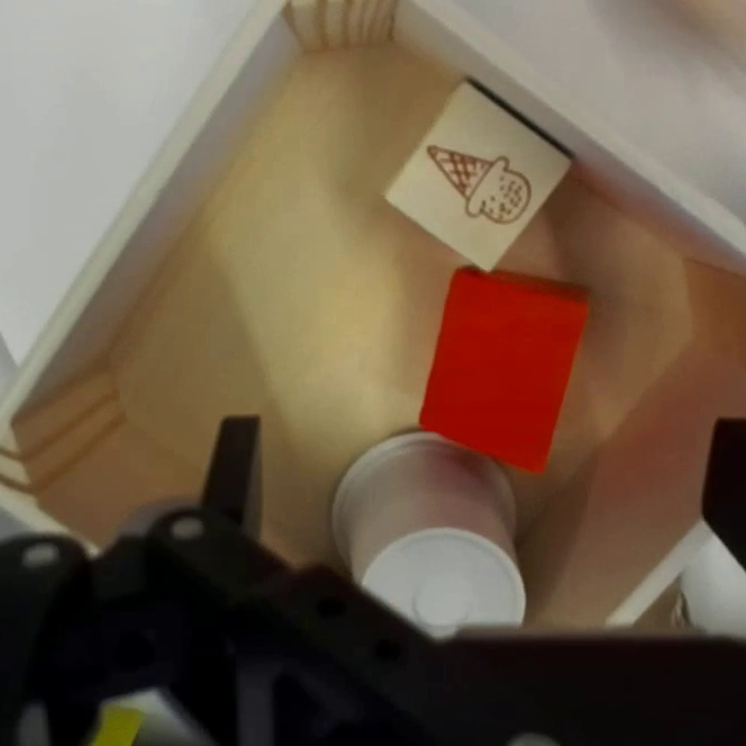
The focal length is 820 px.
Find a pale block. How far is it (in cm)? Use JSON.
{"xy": [484, 169], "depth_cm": 18.2}
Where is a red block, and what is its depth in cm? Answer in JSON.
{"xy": [515, 315], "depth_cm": 19.3}
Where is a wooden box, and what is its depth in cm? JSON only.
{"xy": [255, 298], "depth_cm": 22.3}
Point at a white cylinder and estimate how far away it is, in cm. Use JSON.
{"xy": [425, 511], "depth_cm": 19.2}
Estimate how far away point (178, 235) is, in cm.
21.5
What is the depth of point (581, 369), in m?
0.22
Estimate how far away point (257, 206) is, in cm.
21.8
